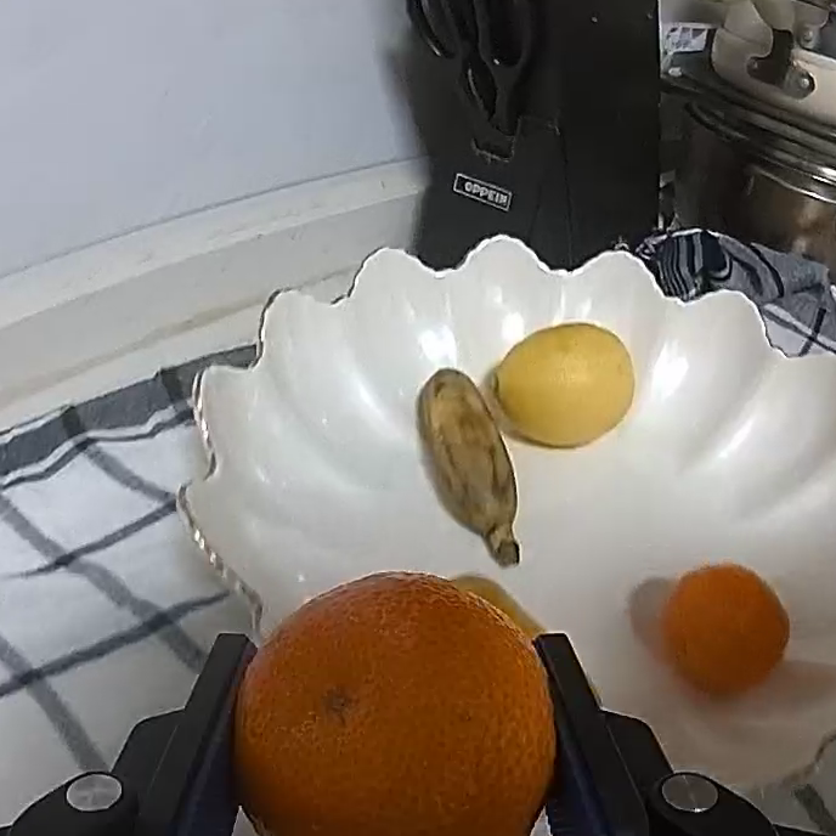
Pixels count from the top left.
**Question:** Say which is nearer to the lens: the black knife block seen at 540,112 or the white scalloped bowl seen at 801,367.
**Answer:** It's the white scalloped bowl.

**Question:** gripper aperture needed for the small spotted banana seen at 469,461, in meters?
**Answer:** About 0.033 m across.

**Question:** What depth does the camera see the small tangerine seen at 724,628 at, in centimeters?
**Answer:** It's 22.0 cm away.

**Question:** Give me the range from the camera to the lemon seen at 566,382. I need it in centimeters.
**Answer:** 31.1 cm or so.

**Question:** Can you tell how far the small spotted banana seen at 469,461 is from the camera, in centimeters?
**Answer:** Around 29.5 cm.

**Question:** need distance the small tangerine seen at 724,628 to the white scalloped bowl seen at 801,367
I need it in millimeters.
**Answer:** About 159 mm apart.

